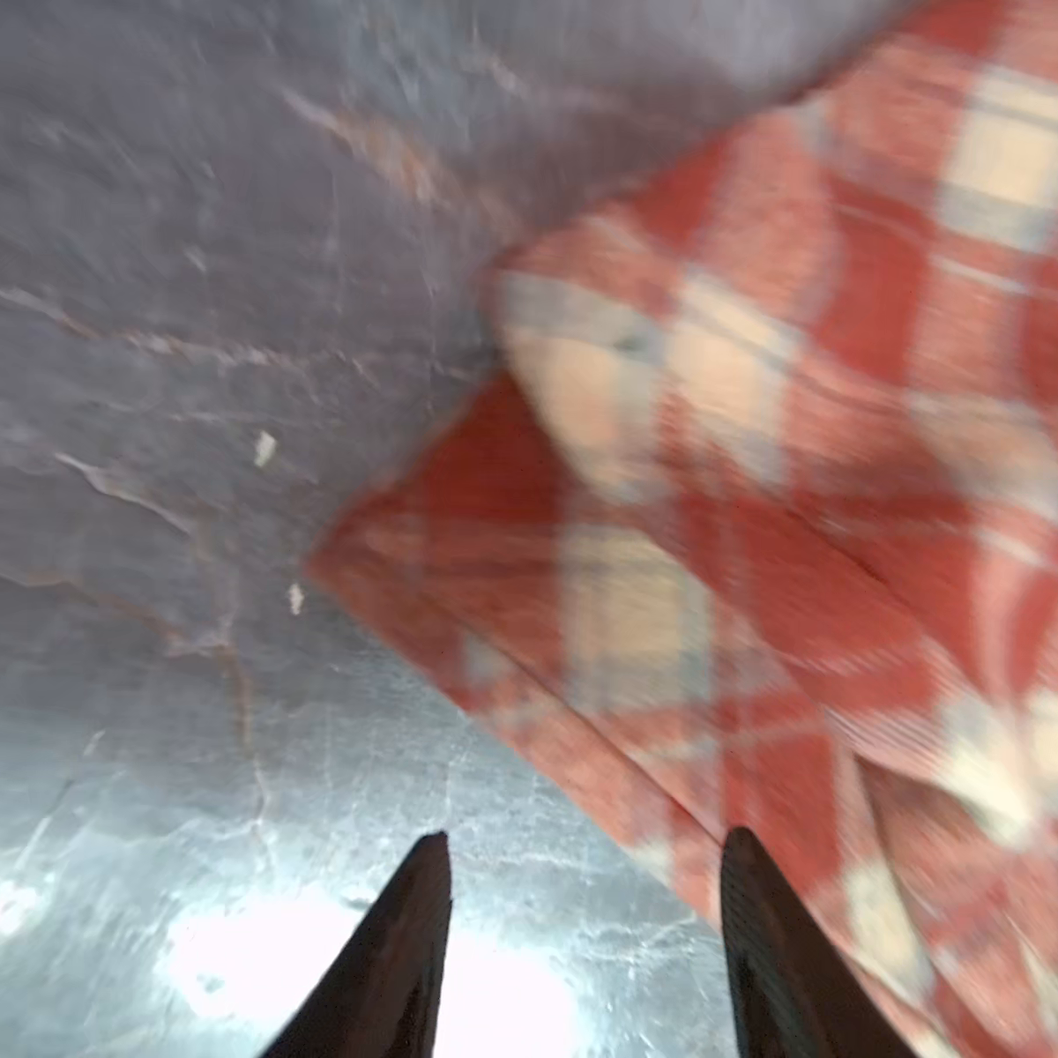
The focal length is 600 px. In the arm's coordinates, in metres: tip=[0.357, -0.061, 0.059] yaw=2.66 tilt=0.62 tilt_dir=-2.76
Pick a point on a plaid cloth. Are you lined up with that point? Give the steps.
Plaid cloth: at (817, 556)
Where the gripper would land if lowered straight down: (488, 752)
Gap right in the image ≈ 0.084 m
Gap up in the image ≈ 0.042 m
Image right, in the arm's axes = (cos(yaw), sin(yaw)) = (cos(2.66), sin(2.66)) = (-0.886, 0.463)
Image up, in the arm's axes = (-sin(yaw), cos(yaw)) = (-0.463, -0.886)
Move = gap right * image right + gap up * image up = 0.084 * (-0.886, 0.463) + 0.042 * (-0.463, -0.886) = (-0.094, 0.002) m
Goal = tip + move = (0.357, -0.061) + (-0.094, 0.002) = (0.263, -0.059) m
Length of the move = sqrt((-0.094)^2 + 0.002^2) = 0.094 m
Lined up (within 0.02 m)? 0.094 >= 0.02, so no
